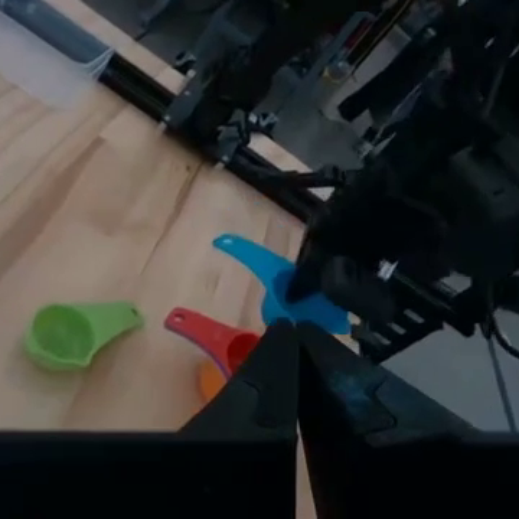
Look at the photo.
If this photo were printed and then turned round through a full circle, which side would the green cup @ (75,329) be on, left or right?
left
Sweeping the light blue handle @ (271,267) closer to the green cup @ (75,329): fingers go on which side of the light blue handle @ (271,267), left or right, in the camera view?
right
